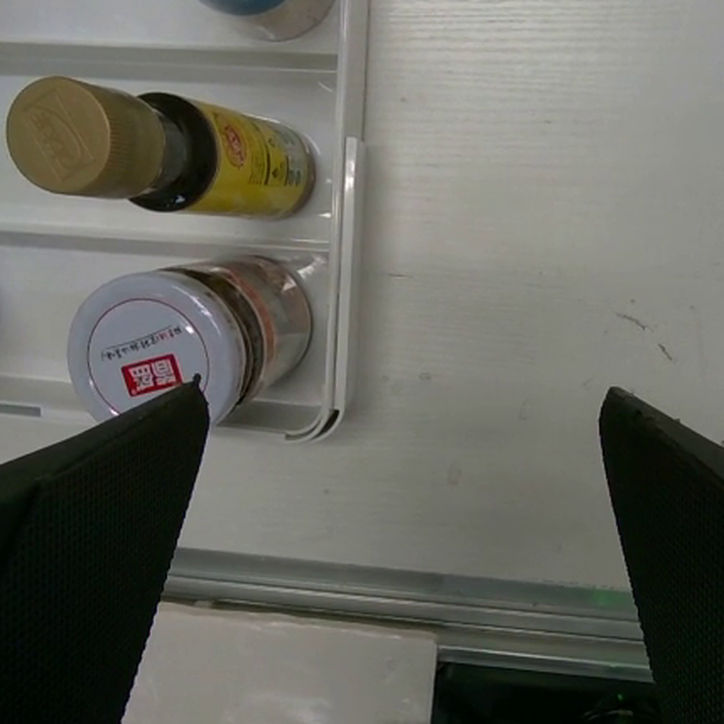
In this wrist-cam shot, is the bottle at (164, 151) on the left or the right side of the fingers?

left

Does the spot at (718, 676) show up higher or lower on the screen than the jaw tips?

lower

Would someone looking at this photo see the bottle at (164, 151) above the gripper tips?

yes

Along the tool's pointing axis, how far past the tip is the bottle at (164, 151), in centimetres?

6.9 centimetres

